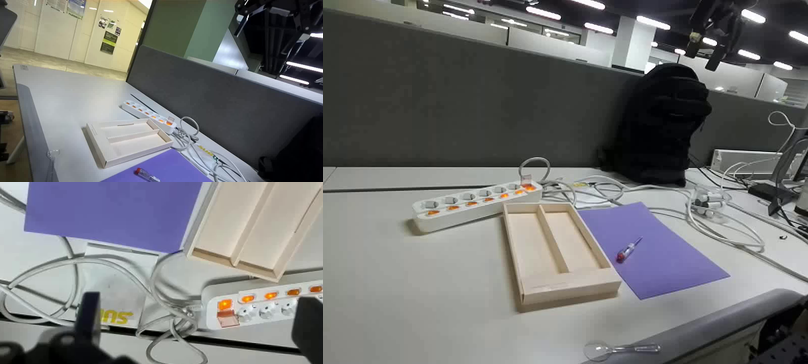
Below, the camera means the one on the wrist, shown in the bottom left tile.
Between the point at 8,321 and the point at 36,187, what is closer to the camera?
the point at 36,187

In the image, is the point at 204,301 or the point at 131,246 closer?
the point at 131,246

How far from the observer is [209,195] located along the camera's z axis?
1.879 ft

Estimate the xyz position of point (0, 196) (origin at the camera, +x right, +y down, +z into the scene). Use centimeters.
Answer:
(-24.0, -11.4, 51.7)

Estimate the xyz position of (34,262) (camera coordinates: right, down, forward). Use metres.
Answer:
(-0.213, -0.018, 0.589)

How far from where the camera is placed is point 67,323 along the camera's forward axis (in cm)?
65.7

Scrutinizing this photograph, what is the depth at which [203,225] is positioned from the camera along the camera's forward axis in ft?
1.94

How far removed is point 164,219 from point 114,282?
142 millimetres

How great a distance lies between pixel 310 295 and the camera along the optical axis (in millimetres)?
696

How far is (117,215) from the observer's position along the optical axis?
570mm

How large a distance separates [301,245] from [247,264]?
0.342 ft

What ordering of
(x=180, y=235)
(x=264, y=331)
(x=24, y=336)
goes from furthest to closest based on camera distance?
(x=264, y=331) → (x=24, y=336) → (x=180, y=235)

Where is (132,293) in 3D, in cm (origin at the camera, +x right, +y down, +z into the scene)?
(-5.2, 3.7, 65.1)

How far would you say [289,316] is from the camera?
2.331ft

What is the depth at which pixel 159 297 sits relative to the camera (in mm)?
652

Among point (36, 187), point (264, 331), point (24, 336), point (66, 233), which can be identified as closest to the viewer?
point (36, 187)

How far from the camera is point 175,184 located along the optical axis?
562 mm

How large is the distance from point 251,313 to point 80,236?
343mm

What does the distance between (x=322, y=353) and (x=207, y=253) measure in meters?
0.50

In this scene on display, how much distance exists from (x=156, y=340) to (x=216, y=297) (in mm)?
152

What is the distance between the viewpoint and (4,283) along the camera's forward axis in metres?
0.60

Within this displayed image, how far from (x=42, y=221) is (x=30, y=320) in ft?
0.65

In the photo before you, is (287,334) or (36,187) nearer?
(36,187)
